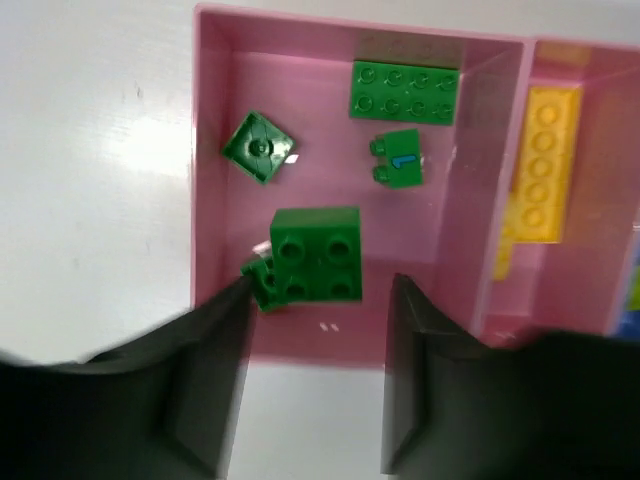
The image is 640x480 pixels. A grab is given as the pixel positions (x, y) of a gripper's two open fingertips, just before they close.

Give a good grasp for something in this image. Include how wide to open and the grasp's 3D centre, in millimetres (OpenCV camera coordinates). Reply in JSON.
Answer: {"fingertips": [[354, 164], [427, 153]], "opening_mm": 46, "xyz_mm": [44, -52, 243]}

